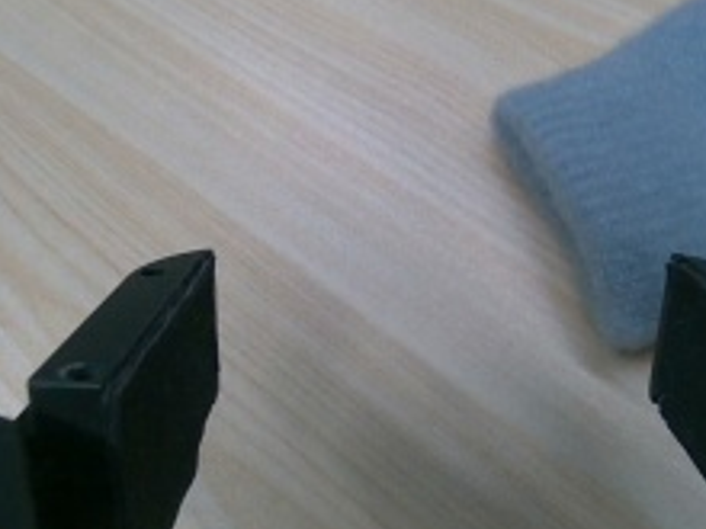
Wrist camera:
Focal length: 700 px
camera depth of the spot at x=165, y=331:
7.7 cm.
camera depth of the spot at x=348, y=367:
13.3 cm.
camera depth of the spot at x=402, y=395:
13.0 cm.
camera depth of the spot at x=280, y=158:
15.5 cm.
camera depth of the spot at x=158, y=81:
16.9 cm.
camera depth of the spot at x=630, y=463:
11.9 cm.
